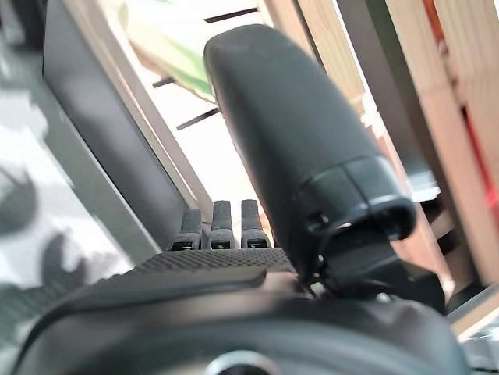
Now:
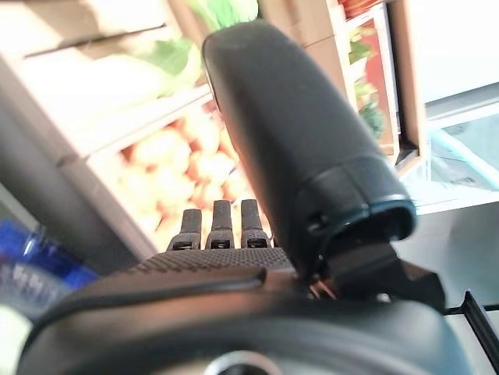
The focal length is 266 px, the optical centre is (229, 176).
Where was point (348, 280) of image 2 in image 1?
on the gripper
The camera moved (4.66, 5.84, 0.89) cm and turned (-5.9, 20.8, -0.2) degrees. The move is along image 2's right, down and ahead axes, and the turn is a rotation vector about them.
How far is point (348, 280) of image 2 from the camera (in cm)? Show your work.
In image 1: it moves with the camera, so can't triangulate
Depth ≈ 5.9 cm
